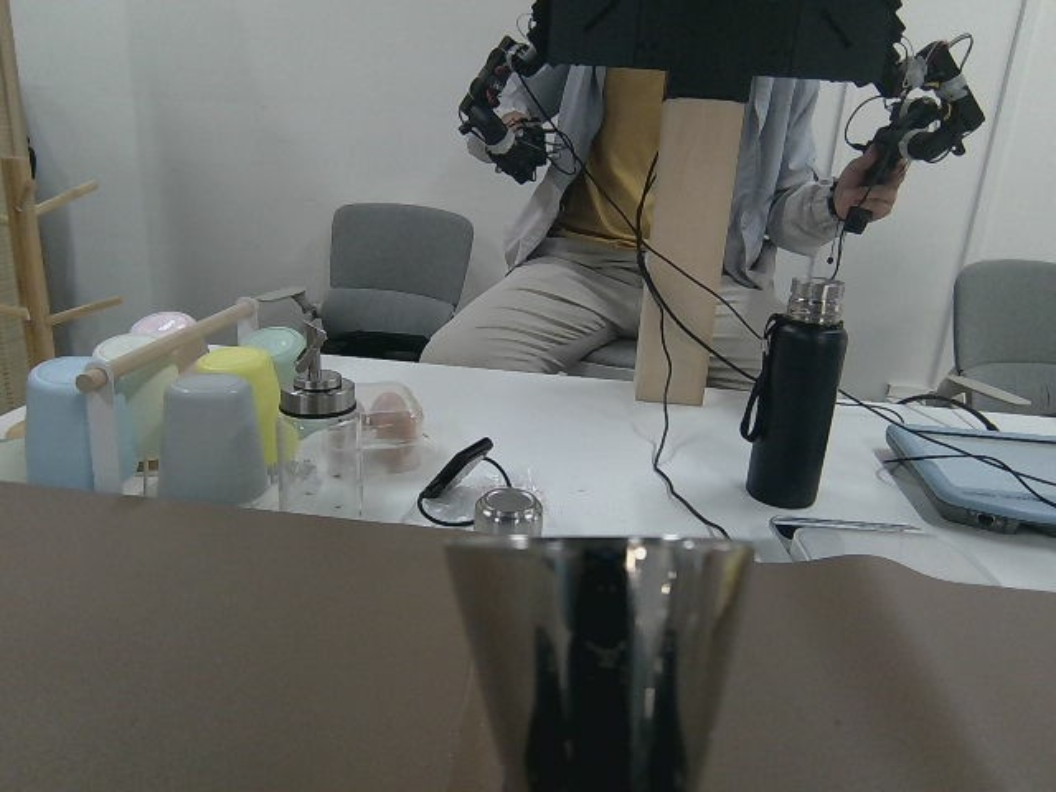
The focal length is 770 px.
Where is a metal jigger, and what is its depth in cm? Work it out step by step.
Position in the image: (603, 636)
Edges: (475, 662), (723, 667)
Apparent span = √((723 − 475)² + (667 − 662)²) = 248 px
Physical span ≈ 4.5 cm
Depth = focal length × physical span / apparent span = 770 × 4.5 / 248 = 14.0 cm
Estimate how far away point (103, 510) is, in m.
0.47
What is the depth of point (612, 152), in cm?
136.6
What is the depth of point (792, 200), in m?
1.35
